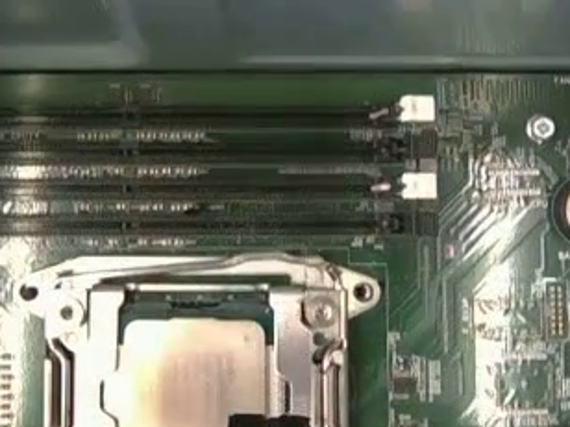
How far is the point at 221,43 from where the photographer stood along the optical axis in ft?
0.606

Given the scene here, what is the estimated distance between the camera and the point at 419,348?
0.213 meters

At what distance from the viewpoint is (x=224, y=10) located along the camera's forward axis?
15.9 cm

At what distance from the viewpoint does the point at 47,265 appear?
204mm

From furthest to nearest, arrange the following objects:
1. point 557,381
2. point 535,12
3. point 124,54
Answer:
point 557,381 > point 124,54 > point 535,12

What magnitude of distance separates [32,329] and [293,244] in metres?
0.077

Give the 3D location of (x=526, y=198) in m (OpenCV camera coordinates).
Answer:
(0.069, -0.005, 0.216)

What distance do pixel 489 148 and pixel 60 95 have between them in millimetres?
124

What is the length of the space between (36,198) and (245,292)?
0.065 m

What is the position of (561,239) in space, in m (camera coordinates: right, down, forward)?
(0.078, 0.007, 0.217)

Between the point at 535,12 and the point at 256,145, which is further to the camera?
the point at 256,145

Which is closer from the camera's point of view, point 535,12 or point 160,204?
point 535,12

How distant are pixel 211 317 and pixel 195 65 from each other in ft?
0.231

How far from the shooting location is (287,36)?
18.2 cm

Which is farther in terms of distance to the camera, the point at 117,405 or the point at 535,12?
the point at 117,405

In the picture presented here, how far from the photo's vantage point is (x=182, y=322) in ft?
0.653

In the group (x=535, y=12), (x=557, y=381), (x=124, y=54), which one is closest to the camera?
(x=535, y=12)

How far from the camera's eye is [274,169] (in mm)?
208

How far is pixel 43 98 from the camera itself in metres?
0.204

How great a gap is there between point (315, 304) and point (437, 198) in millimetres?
46

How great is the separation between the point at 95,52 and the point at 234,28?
45 millimetres

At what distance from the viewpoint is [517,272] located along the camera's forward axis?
0.707 ft

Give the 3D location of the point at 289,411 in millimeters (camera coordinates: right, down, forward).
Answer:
(1, 53, 201)
